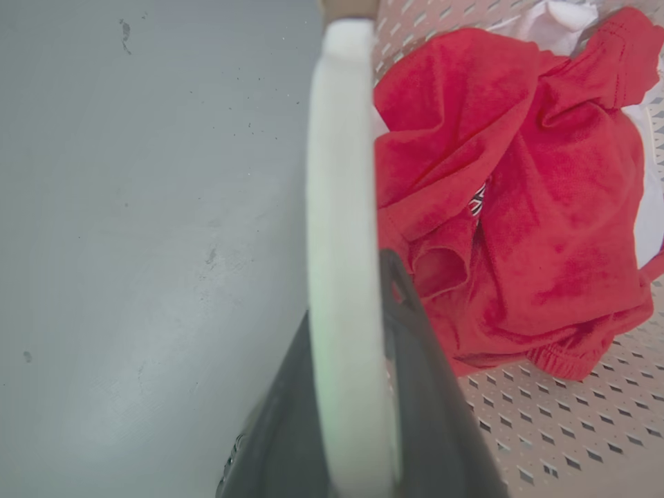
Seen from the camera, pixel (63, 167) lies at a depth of 17.8in.
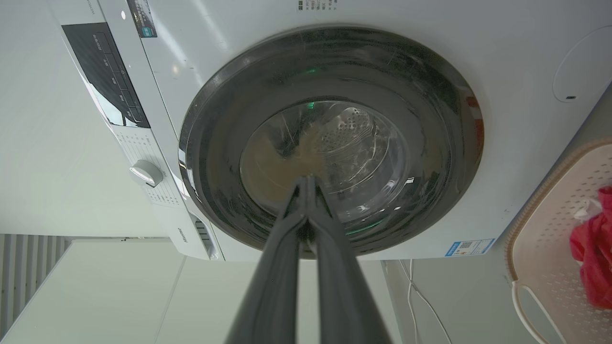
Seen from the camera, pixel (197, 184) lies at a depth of 16.2in.
